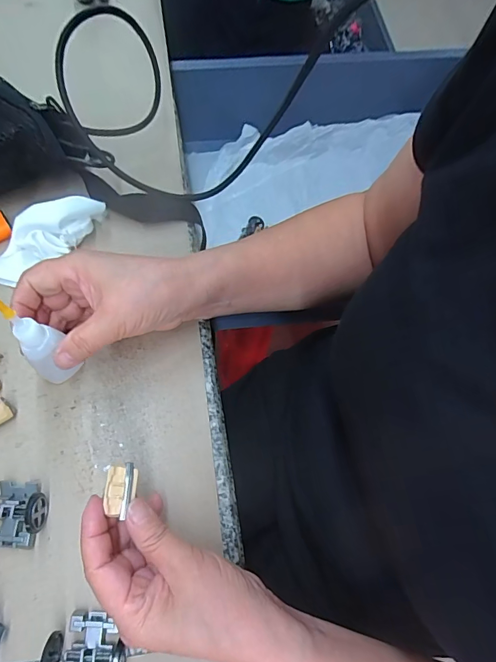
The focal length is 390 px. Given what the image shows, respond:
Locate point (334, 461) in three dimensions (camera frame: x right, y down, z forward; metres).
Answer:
(0.065, 0.105, 0.286)

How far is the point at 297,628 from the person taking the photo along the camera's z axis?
0.191 meters

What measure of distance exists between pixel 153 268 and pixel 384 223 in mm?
174

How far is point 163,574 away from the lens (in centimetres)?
18.9

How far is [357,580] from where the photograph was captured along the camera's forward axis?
238 millimetres

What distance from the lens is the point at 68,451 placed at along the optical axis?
273 mm

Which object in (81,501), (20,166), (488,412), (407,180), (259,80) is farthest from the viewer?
(259,80)

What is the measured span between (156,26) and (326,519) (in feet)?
2.072

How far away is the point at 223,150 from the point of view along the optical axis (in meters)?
0.796

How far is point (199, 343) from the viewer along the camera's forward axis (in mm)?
328

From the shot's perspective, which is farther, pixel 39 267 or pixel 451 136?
pixel 39 267

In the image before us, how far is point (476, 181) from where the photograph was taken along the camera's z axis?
0.646ft

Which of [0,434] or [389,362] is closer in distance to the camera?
[389,362]

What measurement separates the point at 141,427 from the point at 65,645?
0.155 metres

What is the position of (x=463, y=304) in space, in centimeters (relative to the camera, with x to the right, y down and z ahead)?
(9.4, -0.6, 18.6)

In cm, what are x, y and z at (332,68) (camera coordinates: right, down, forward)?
(12.9, -39.6, 76.3)

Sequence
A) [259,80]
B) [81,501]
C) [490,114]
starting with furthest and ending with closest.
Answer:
[259,80] → [81,501] → [490,114]

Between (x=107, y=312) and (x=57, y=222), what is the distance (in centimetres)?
12.4

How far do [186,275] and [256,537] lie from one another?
26.9 centimetres

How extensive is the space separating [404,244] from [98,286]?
19.0 centimetres

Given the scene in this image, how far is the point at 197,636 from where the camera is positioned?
0.169 metres

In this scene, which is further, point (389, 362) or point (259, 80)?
point (259, 80)

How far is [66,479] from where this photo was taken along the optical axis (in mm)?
264
